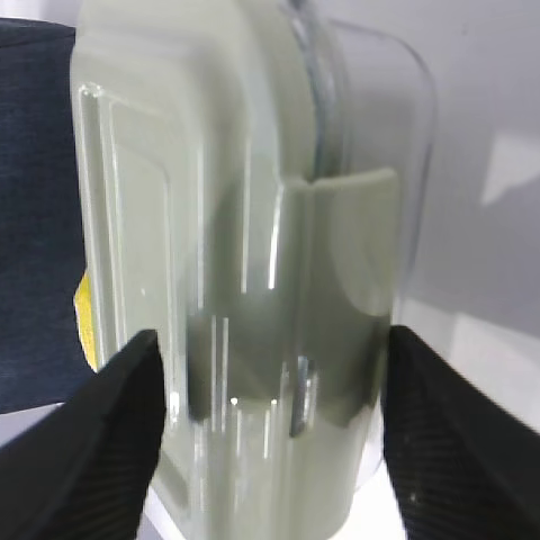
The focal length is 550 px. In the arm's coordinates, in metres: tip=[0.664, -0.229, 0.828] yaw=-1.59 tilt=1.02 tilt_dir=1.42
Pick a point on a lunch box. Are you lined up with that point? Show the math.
Lunch box: at (250, 282)
Spot straight below the gripper: (268, 365)
Offset right in the picture: about 0.011 m, ignoring height (the point only appears left of the landing spot because of the viewpoint)
Offset up in the picture: about 0.025 m
Picture right, in the arm's axes = (cos(yaw), sin(yaw)) = (cos(-1.59), sin(-1.59)) = (-0.019, -1.000)
Picture up, in the arm's axes = (-sin(yaw), cos(yaw)) = (1.000, -0.019)
Move = offset right * picture right + offset up * picture up = 0.011 * (-0.019, -1.000) + 0.025 * (1.000, -0.019) = (0.025, -0.011) m
New position = tip + move = (0.664, -0.229) + (0.025, -0.011) = (0.689, -0.240) m
Length of the move = sqrt(0.025^2 + (-0.011)^2) = 0.027 m
Lined up (within 0.02 m)? 0.027 >= 0.02, so no
